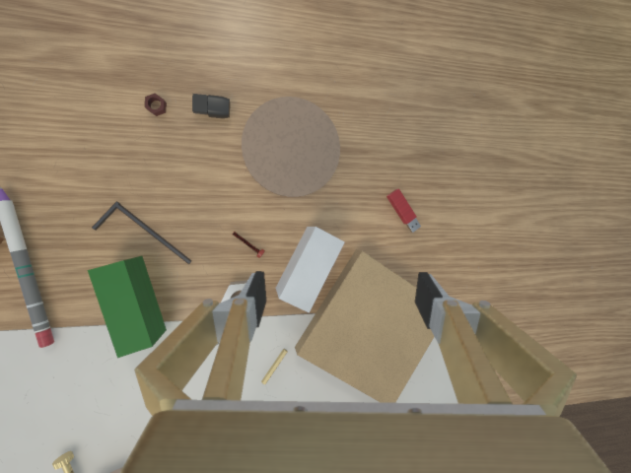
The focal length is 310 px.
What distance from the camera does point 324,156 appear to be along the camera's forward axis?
31.4 cm

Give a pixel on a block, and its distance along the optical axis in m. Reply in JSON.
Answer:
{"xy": [309, 268], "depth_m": 0.271}

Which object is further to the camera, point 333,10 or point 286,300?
point 333,10

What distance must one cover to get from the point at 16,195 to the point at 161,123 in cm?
13.7

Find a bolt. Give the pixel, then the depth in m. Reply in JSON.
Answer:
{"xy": [249, 244], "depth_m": 0.301}

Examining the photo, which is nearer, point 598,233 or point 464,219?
point 464,219

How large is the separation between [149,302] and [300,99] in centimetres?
23.9

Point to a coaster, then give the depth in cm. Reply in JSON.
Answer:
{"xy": [290, 146], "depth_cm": 30.7}

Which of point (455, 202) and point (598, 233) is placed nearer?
point (455, 202)

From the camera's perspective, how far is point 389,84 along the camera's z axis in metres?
0.330

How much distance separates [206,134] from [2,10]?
0.623 ft

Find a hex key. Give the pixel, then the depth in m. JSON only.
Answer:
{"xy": [142, 226], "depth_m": 0.283}

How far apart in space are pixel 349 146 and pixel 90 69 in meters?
0.249

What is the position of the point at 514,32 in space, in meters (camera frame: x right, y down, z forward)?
(0.231, -0.238, 0.357)

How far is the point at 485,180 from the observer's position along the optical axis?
1.168 ft

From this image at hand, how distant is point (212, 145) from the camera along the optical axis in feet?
0.974

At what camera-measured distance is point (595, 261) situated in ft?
1.280

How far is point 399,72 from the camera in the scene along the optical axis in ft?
1.087

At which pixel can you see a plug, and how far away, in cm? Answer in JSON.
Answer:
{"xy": [403, 210], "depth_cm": 32.7}

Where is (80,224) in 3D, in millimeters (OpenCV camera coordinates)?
(-213, -11, 277)

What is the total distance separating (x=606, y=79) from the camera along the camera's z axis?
385 mm

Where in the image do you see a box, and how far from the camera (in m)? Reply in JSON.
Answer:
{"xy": [368, 330], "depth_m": 0.308}

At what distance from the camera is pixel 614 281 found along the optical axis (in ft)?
1.304
